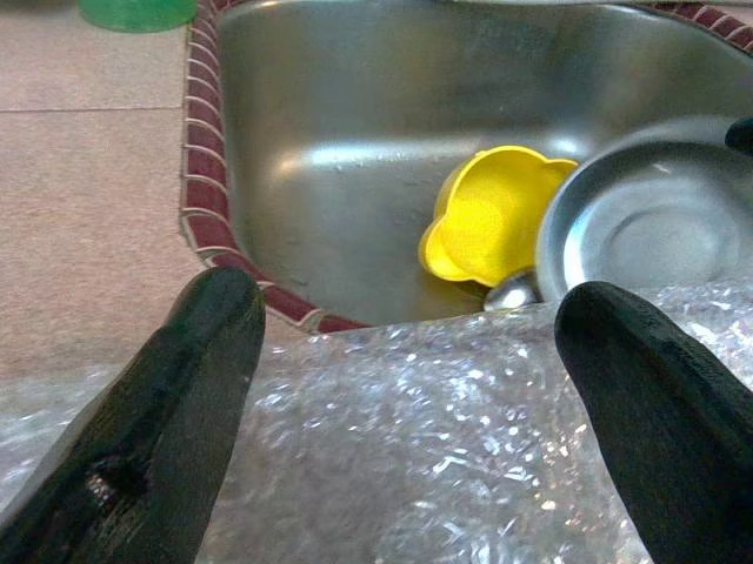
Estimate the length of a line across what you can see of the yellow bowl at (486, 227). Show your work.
Actual span: about 10.7 cm
Edge pixels: (464, 280), (521, 147)
Span in the image = sqrt((521 - 464)^2 + (280 - 147)^2) = 145 px
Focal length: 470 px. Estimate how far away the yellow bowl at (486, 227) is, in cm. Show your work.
Distance from the camera = focal length * actual span / span in the image = 470 * 10.7 / 145 = 34.7 cm
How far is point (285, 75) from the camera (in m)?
0.360
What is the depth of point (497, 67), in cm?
41.8
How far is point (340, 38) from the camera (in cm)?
36.5
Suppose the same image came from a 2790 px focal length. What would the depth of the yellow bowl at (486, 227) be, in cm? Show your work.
Distance from the camera = focal length * actual span / span in the image = 2790 * 10.7 / 145 = 205.9 cm
